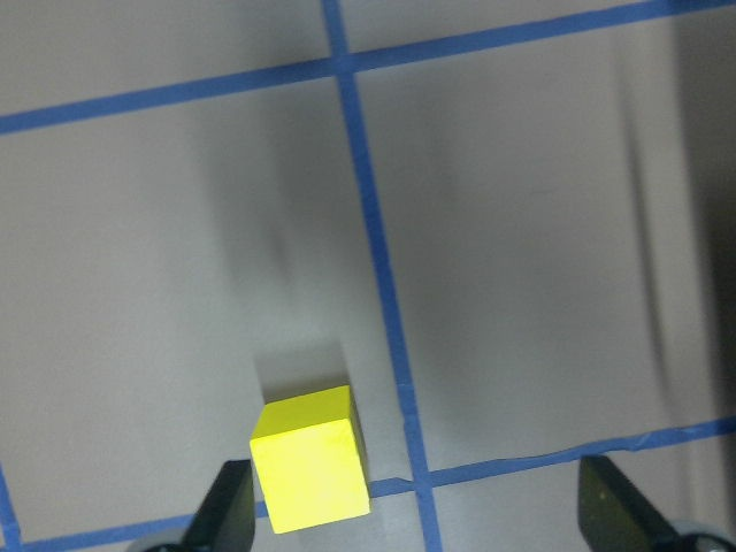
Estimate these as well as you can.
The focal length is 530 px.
> From the spot at pixel (695, 427), how far is the spot at pixel (155, 516)? In millimeters, please. Say it as you would aloud.
three hundred twenty-two millimetres
> Estimate the distance that separates the spot at pixel (338, 399) and the spot at pixel (580, 25). In millimeters, please. Say it as you would aloud.
two hundred thirty-nine millimetres
> How far is the spot at pixel (122, 529) located from the spot at pixel (347, 291)? In millimeters, please. Say it as you would aloud.
one hundred ninety-two millimetres
> How far does the camera sit from the spot at pixel (580, 25)? In millimeters, please. Say it as you would aloud.
two hundred eighty-six millimetres
> Judge whether the spot at pixel (695, 427) lies more than 500 millimetres away from the camera.
no
> How far away does the spot at pixel (122, 529) sit from the point where this was shot? In millimeters, please. Say it as you would aloud.
three hundred ten millimetres
